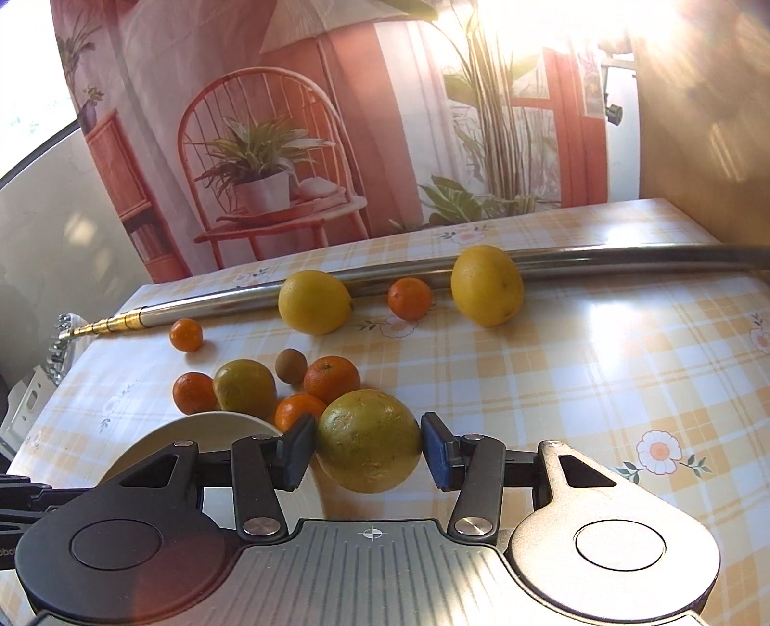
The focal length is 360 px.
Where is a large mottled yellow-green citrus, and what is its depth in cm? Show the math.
Pixel: (368, 440)
Edge pixels: (316, 441), (421, 441)
Apparent size = 421 - 316 = 105 px
True size ≈ 3.8 cm
Depth = focal length · true size / apparent size = 360 · 3.8 / 105 = 13.0 cm
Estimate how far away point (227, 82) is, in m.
0.553
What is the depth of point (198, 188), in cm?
73.9
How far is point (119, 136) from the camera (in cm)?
64.9
